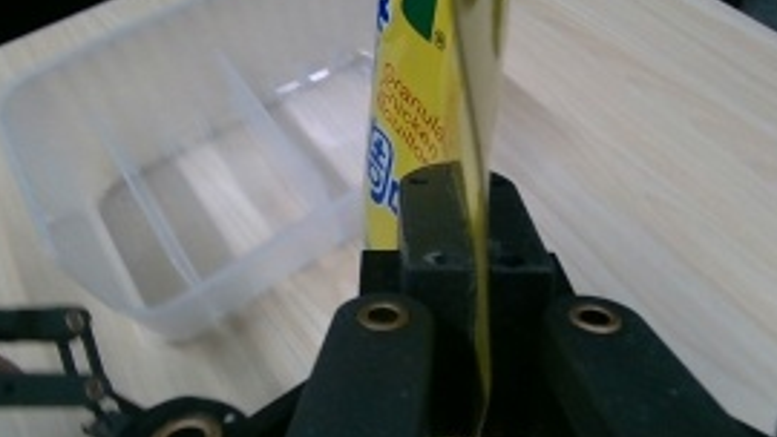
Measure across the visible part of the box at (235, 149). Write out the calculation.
Physical span ≈ 16.2 cm
Opposite edges: (174, 8), (289, 272)
Apparent span = √((289 − 174)² + (272 − 8)²) = 288 px
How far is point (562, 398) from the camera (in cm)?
6.5
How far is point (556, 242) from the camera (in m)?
0.343
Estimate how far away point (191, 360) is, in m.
0.314
